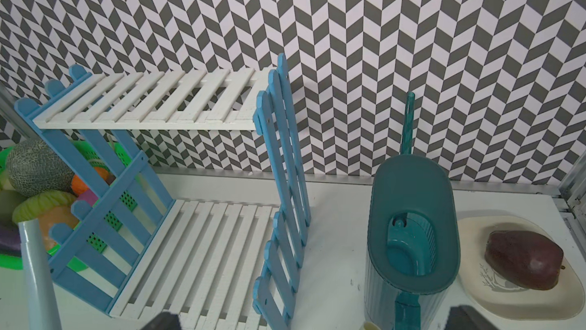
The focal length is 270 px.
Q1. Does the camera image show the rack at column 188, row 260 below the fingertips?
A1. No.

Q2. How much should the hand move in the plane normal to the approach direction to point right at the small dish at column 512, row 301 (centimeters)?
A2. Right by 30.9 centimeters and down by 24.0 centimeters.

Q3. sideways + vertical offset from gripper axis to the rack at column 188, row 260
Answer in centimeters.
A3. Left by 16.9 centimeters and down by 26.9 centimeters.

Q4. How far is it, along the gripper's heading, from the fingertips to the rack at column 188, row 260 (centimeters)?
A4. Roughly 28.3 centimeters.

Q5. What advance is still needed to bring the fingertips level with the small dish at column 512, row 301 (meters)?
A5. Roughly 0.191 meters.

